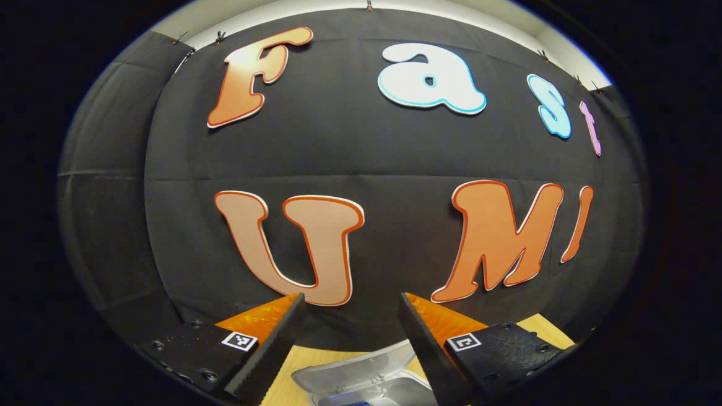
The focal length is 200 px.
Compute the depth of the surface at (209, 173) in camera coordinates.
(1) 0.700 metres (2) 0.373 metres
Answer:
(2)
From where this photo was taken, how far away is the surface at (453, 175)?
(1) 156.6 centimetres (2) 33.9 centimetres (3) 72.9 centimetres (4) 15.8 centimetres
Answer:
(2)
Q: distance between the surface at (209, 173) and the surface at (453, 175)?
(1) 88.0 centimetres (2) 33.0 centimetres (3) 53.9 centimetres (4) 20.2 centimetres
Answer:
(3)
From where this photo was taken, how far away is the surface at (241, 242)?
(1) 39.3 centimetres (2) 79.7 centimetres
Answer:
(1)
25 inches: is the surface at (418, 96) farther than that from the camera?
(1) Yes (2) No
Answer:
(2)
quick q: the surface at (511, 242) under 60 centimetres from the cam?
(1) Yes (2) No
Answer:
(1)
